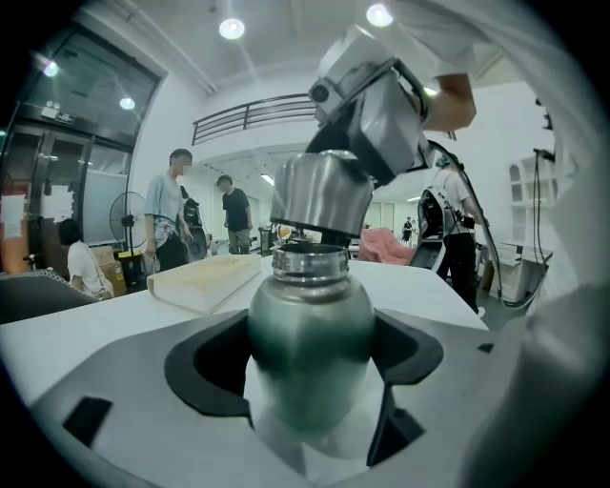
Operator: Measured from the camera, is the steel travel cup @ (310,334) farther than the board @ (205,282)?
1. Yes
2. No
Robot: 2
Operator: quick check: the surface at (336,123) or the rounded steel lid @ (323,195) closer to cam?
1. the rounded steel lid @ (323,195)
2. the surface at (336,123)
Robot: 1
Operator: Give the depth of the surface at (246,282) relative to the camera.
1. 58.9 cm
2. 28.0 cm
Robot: 2
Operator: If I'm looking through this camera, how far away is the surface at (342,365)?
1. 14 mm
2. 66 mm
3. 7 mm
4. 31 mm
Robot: 2
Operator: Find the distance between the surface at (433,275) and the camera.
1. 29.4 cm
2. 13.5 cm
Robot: 1
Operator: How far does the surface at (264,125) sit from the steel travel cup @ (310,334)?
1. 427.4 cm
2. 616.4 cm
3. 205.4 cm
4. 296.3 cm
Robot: 4
